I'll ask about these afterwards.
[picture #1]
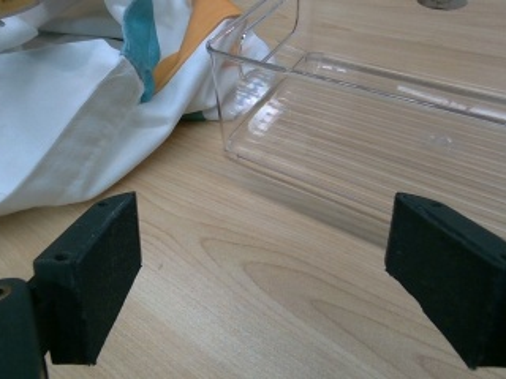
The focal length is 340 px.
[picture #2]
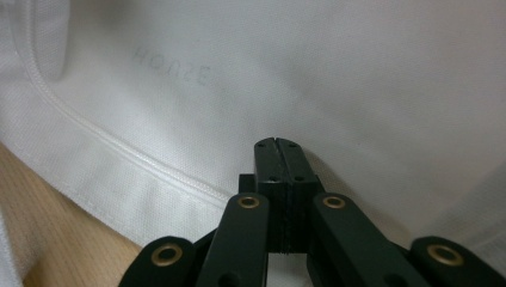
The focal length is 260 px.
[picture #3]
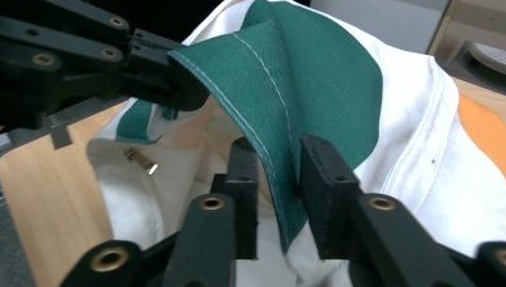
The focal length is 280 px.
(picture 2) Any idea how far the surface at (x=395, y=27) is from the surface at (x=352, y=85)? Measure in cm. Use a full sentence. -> The segment joining the surface at (x=395, y=27) and the surface at (x=352, y=85) has a length of 3.9 cm.
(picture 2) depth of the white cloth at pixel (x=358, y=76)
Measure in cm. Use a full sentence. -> In camera coordinates, the white cloth at pixel (x=358, y=76) has a depth of 11.6 cm.
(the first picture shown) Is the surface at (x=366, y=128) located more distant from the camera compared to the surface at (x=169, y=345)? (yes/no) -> yes
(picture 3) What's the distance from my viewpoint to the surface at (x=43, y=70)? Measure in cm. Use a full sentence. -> The range from the camera to the surface at (x=43, y=70) is 9.7 cm.
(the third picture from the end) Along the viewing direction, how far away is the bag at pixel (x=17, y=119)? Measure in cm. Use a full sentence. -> The distance from the camera to the bag at pixel (x=17, y=119) is 24.3 cm.
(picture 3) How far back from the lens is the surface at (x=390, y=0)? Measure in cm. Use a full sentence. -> The estimated depth of the surface at (x=390, y=0) from the camera is 134.0 cm.
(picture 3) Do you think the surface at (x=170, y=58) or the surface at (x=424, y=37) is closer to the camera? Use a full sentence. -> When the surface at (x=170, y=58) and the surface at (x=424, y=37) are compared by distance to the camera, the closer is the surface at (x=170, y=58).
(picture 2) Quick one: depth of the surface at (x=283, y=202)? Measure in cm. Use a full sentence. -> Relative to the camera, the surface at (x=283, y=202) sits at a depth of 8.1 cm.
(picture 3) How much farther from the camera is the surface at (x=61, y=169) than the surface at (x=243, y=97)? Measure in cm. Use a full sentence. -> The surface at (x=61, y=169) sits deeper in the scene than the surface at (x=243, y=97), by 21.3 cm.
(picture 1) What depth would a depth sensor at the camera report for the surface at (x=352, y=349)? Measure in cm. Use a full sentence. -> The surface at (x=352, y=349) is at a depth of 15.6 cm.
